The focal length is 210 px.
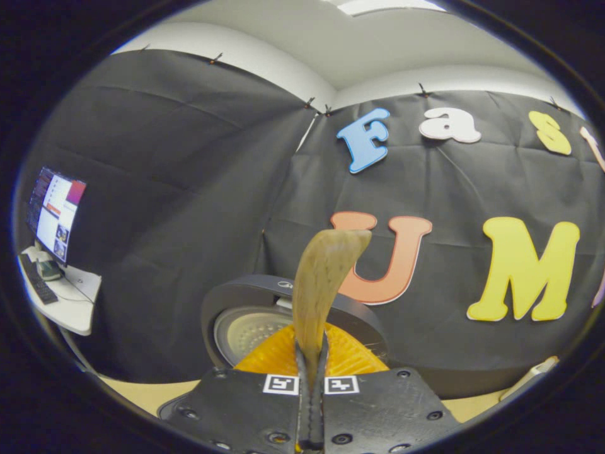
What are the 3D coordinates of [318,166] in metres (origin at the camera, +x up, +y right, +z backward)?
(0.324, 0.073, -0.930)

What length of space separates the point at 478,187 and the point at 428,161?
8.11 inches

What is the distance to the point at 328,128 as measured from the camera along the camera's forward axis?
1.047m

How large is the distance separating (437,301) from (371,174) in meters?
0.543

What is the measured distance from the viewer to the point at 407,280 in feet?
1.587

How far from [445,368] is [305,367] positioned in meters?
0.518

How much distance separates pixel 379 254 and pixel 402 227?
116 mm

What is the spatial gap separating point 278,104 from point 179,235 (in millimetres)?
999

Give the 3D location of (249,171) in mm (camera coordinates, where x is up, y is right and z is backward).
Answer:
(308, -254, -944)

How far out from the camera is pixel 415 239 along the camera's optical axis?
0.522 m

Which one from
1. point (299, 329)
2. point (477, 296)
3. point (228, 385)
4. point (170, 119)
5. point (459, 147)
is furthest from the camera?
point (170, 119)

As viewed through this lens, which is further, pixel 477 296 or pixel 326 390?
pixel 477 296

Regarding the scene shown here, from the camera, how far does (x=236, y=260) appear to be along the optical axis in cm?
87.2

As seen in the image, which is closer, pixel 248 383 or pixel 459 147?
pixel 248 383

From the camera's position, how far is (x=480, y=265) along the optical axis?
373mm

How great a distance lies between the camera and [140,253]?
0.753 meters

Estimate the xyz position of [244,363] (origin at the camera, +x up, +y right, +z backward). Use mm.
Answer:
(-77, -31, -80)

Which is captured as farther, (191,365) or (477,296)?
(191,365)

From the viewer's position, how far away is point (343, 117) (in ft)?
3.344

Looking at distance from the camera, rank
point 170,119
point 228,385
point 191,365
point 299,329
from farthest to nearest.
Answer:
point 170,119
point 191,365
point 299,329
point 228,385

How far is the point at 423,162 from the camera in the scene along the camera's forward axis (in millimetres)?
603

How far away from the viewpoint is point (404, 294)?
1.548 feet

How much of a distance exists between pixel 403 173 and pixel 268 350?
0.719m
